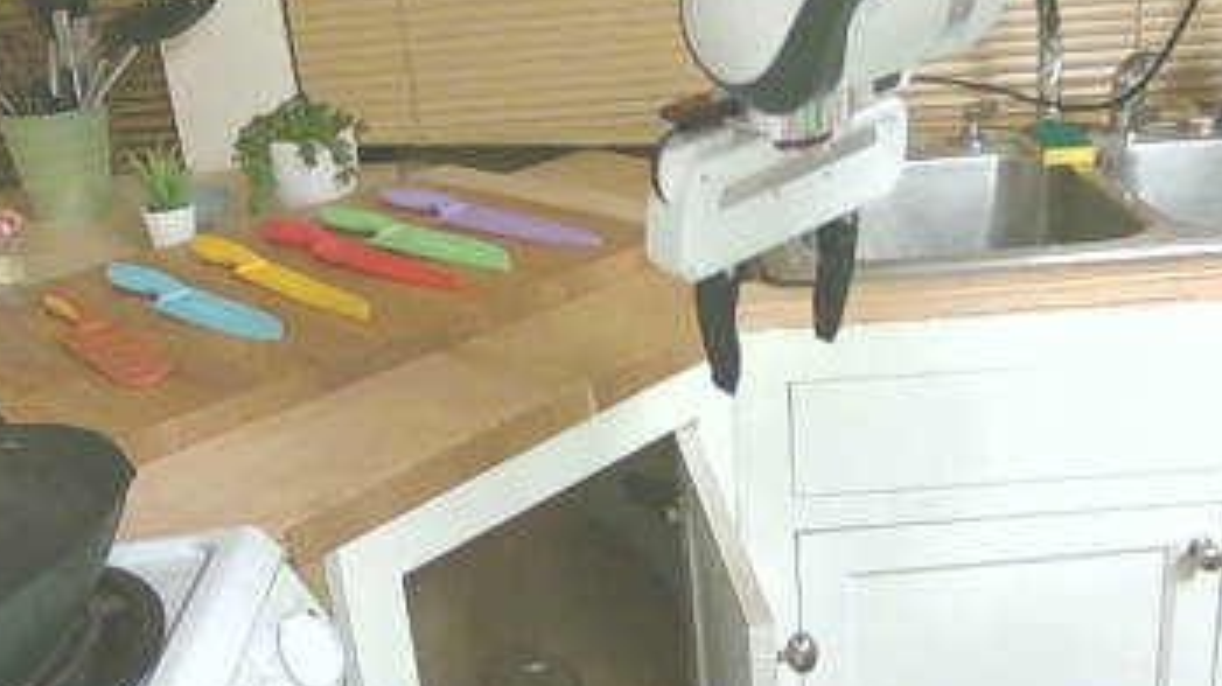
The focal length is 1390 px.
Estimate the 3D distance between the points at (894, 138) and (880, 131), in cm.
1.4
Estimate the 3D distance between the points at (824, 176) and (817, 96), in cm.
19.6
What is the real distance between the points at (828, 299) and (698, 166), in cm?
18.4
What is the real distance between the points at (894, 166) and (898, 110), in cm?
4.4
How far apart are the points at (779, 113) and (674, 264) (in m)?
0.15
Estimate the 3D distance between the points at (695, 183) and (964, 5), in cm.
18.1
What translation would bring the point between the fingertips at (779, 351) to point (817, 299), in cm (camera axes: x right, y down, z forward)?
2.7, -3.6, 1.2
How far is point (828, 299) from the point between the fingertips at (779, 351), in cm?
4.9
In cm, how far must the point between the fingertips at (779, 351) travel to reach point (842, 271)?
6.8
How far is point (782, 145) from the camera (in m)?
0.83
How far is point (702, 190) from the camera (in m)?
0.80
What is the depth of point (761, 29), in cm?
65.3
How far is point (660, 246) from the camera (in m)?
0.82
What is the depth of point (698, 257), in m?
0.82
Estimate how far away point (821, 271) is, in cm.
93.3
